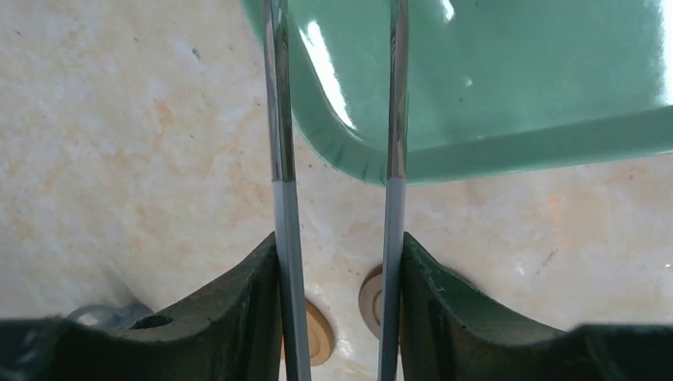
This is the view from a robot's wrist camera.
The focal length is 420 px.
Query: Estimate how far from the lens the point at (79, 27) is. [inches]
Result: 10.4 in.
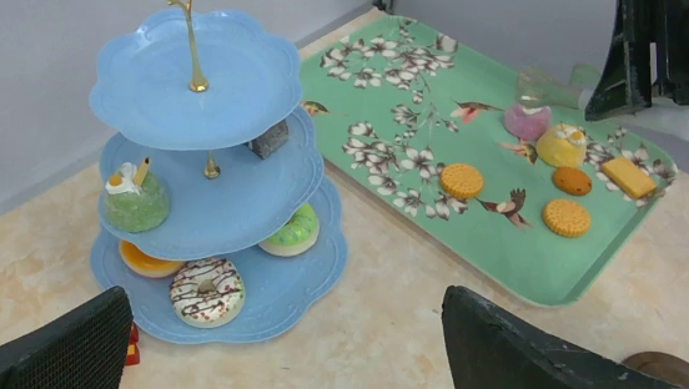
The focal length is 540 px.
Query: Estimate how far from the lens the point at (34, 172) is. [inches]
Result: 23.4 in.
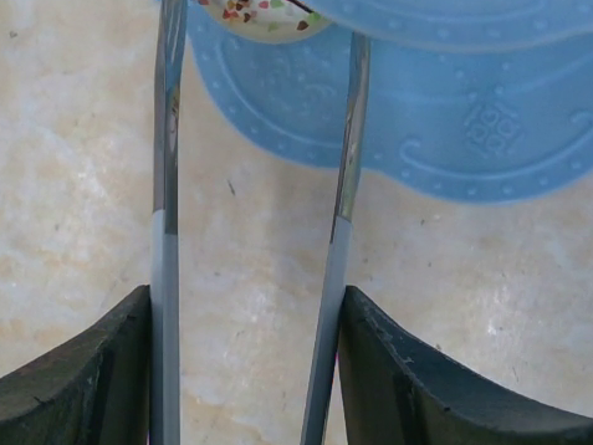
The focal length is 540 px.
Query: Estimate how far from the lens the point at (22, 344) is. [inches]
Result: 10.2 in.
